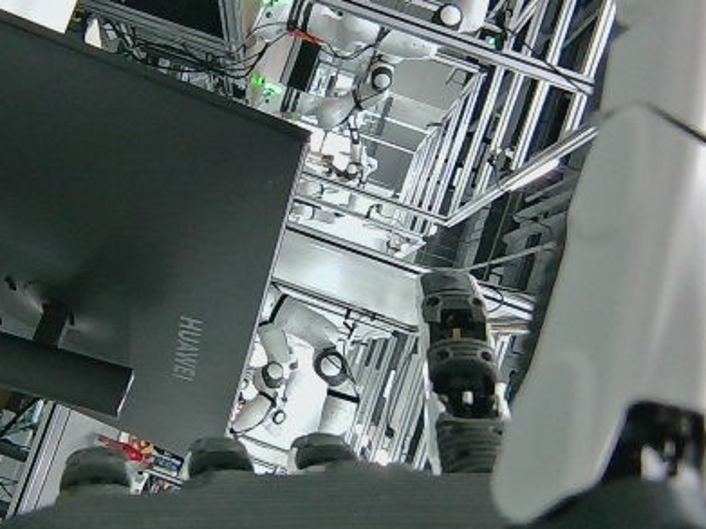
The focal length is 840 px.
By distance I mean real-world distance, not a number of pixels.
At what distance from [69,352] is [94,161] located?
177 millimetres

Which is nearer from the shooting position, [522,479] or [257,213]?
[522,479]

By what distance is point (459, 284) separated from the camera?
26.2 cm

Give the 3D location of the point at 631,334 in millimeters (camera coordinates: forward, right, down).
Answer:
(80, 25, 6)

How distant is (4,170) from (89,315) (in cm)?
16.0

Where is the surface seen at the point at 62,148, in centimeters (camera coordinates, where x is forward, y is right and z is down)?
(52.3, -18.7, -7.4)

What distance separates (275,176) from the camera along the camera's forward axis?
49.7cm

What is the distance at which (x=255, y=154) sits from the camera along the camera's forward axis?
488 millimetres

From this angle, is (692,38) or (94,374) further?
(94,374)

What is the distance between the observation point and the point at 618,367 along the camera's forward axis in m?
0.080

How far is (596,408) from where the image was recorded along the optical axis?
8.0 centimetres

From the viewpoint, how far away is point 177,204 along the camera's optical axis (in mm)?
536

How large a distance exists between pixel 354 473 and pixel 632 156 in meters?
0.055

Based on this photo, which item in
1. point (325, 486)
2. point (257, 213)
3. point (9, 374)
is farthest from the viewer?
point (9, 374)

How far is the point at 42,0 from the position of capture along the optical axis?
1.052 m

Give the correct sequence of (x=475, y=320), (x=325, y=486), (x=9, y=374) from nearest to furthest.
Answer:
(x=325, y=486), (x=475, y=320), (x=9, y=374)

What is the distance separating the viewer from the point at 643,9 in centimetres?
9.0

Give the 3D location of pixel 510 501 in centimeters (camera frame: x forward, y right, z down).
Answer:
(8.5, 1.5, 2.3)

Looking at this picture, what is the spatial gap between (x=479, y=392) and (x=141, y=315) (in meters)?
0.463

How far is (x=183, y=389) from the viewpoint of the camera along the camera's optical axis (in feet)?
2.375

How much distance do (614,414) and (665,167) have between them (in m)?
0.024
